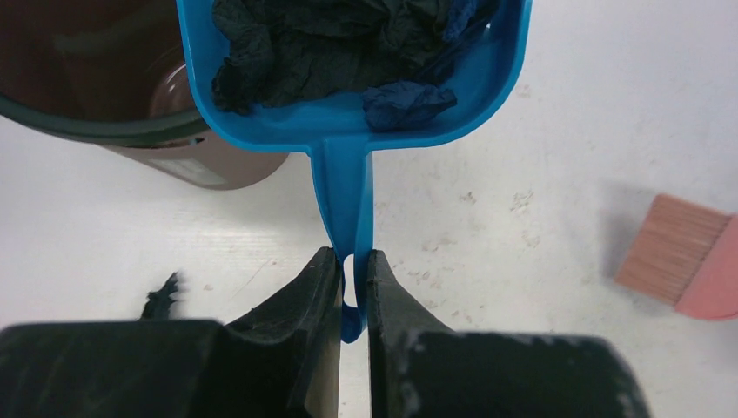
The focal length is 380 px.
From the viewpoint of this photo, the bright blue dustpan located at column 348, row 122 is 14 centimetres away.
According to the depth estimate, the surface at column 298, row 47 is 14 centimetres from the camera.
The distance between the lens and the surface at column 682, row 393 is 46 centimetres.
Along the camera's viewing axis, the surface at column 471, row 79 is 13 centimetres out.
